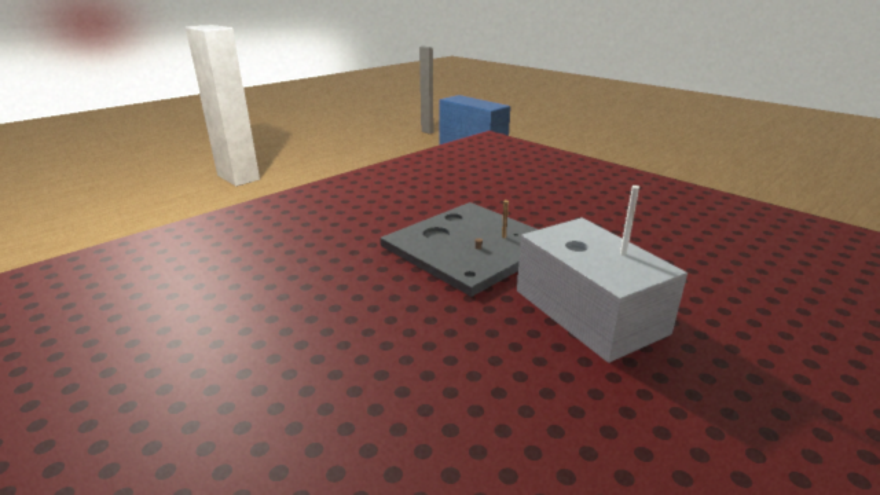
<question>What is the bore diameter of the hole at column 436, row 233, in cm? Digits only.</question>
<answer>2.7</answer>
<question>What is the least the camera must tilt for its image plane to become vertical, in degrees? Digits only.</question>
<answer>28</answer>
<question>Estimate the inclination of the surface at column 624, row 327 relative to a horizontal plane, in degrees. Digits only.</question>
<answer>90</answer>
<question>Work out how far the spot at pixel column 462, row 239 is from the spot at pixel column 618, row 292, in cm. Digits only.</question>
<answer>19.0</answer>
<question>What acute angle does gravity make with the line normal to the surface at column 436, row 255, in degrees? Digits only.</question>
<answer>0</answer>
